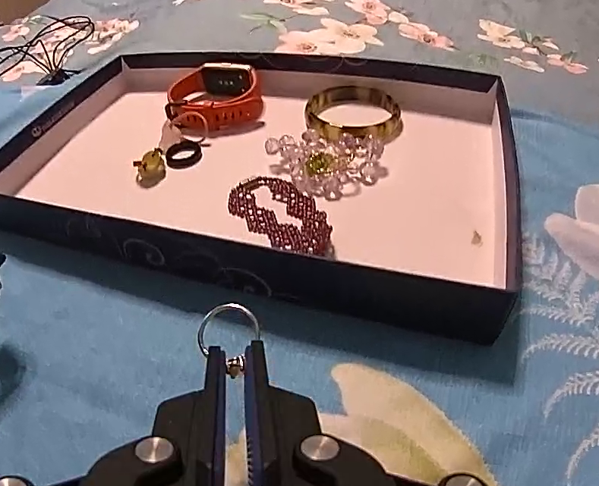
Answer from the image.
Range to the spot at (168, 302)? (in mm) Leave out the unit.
197
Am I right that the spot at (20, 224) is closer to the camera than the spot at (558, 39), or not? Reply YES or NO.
YES
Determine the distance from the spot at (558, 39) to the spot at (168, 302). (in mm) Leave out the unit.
814
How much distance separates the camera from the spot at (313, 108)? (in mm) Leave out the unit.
298
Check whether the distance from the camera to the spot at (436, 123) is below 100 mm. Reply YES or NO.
NO
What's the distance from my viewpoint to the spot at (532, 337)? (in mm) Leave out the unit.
172
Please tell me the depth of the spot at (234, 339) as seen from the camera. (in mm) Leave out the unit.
182
